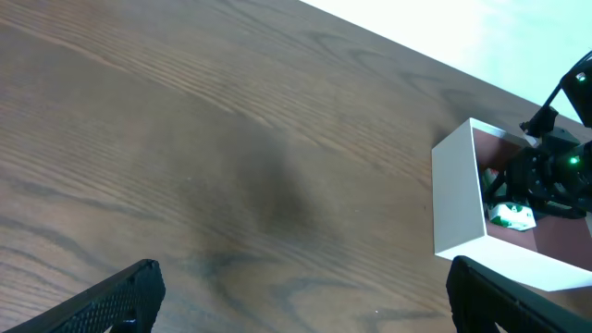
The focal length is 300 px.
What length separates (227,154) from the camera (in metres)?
0.41

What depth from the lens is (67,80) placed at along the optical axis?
393 millimetres

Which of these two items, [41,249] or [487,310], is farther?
[41,249]

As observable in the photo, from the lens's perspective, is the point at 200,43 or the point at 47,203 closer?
the point at 47,203

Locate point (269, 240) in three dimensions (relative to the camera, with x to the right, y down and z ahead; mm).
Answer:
(-36, 89, 366)

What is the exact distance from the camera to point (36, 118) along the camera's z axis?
14.07 inches

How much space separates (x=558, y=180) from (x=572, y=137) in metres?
0.07

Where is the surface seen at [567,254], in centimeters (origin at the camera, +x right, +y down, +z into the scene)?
(37.9, 12.4, 41.9)

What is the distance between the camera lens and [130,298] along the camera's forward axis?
0.254 feet

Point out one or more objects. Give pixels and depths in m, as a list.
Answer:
- container (458, 195): 0.411 m

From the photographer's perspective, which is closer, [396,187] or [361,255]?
[361,255]

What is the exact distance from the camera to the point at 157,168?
14.53 inches

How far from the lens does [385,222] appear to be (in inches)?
16.67

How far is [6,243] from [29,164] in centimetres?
8.9

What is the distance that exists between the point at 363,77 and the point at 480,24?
0.821 feet

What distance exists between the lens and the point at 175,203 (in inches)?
14.00

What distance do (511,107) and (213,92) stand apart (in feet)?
2.04

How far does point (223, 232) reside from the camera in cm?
35.4
